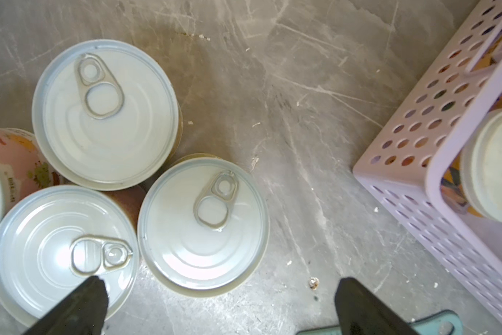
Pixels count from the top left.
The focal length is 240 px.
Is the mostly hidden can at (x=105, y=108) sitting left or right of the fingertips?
Left
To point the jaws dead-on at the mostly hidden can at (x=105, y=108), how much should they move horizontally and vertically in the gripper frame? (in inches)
Left: 2.4 in, then up: 1.9 in
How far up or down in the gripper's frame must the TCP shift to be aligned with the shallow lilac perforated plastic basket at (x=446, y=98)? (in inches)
Up: 1.7 in
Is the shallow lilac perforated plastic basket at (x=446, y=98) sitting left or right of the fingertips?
Right
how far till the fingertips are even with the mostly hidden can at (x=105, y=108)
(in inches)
2.6 in
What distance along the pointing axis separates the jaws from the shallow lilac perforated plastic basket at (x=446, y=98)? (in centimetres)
10.1 cm
